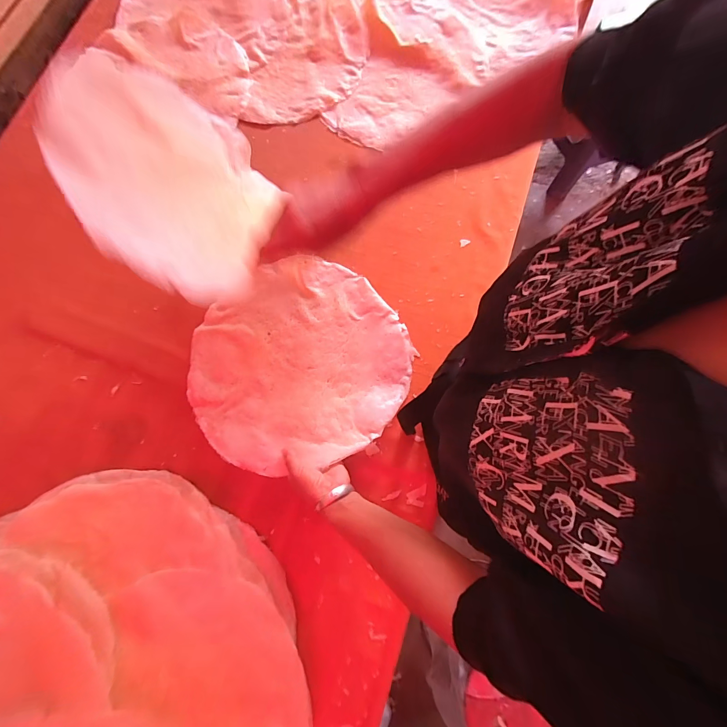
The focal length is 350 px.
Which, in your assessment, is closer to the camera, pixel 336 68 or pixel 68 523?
pixel 68 523

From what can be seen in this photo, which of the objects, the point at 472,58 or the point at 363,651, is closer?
the point at 363,651

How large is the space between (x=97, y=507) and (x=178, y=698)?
10.76 inches

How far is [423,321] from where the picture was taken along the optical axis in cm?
58.8

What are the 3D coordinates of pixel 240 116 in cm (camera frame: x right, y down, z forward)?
(-23.5, -47.2, 67.3)

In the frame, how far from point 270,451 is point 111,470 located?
25.0cm

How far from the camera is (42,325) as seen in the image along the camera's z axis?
0.60 meters

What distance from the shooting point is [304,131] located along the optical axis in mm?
669

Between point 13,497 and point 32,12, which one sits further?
point 32,12

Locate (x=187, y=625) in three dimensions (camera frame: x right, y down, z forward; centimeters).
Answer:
(-23.4, 34.9, 46.9)

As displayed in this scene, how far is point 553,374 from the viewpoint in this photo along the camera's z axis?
245 mm

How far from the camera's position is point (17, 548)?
1.610ft

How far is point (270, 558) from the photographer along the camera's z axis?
0.52 meters

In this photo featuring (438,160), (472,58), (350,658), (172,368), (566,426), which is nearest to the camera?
(566,426)

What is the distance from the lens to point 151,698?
43.7 cm

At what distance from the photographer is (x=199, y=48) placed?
716 mm

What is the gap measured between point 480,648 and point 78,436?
621 mm

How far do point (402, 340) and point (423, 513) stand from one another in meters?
0.27

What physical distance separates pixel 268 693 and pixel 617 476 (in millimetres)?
525

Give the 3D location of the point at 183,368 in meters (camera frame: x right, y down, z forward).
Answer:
(-0.300, 0.008, 0.587)

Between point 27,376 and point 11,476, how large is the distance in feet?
0.52

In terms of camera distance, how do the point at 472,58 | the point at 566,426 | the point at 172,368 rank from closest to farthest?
the point at 566,426, the point at 172,368, the point at 472,58

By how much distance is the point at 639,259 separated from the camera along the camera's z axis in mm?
207
